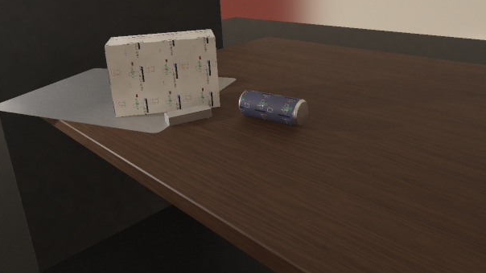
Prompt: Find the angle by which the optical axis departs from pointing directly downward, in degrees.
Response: 66

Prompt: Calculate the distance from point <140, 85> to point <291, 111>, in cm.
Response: 32.9

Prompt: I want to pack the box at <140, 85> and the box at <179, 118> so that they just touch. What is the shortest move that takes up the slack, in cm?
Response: 2.6

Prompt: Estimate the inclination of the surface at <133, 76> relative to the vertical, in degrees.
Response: 0

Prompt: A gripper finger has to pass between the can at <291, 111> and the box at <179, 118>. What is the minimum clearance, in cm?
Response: 5.7

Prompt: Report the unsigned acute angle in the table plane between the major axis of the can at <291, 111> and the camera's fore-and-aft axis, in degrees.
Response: 53

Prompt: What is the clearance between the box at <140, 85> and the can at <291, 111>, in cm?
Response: 7.4

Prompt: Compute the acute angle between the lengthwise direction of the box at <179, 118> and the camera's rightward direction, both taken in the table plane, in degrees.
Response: 27

